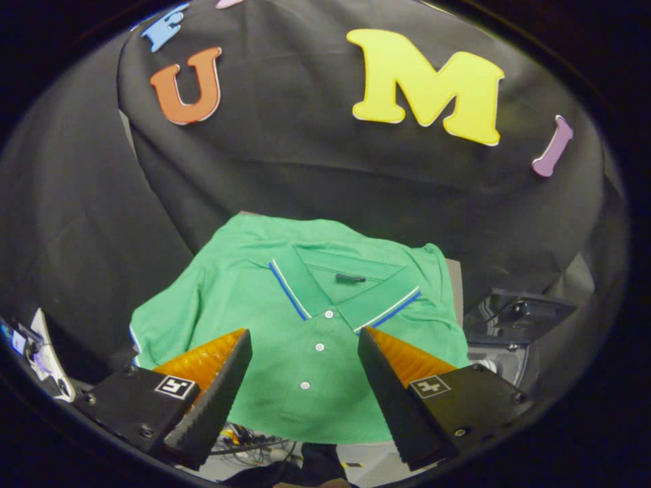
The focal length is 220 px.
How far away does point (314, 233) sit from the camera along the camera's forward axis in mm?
292

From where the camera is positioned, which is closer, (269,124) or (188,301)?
(188,301)

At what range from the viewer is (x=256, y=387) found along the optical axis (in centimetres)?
14.8

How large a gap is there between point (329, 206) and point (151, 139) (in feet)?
2.425

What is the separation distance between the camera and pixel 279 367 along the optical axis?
16.5cm

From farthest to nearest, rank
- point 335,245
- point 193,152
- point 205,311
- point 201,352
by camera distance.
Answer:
point 193,152 > point 335,245 > point 205,311 > point 201,352

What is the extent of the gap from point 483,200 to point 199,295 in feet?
2.428

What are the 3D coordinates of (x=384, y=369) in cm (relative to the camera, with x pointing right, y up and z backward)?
(3.1, -7.2, -8.9)

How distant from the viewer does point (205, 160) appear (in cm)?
61.3

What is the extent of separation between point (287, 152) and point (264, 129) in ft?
0.328

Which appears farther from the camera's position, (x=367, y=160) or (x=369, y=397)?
(x=367, y=160)

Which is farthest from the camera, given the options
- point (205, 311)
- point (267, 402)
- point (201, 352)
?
point (205, 311)

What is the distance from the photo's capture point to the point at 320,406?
137 millimetres

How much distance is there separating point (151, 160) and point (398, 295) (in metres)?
0.960

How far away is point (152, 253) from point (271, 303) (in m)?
0.943

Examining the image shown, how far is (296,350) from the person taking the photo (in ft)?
0.586

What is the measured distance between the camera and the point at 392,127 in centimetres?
42.7

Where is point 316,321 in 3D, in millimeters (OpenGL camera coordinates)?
(-8, -87, -201)

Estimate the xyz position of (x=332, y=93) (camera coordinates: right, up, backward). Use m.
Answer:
(0.025, 0.389, -0.379)

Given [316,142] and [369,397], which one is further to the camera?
[316,142]

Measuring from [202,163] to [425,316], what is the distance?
786 mm

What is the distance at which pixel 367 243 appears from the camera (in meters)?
0.280

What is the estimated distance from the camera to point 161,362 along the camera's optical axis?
0.461 ft
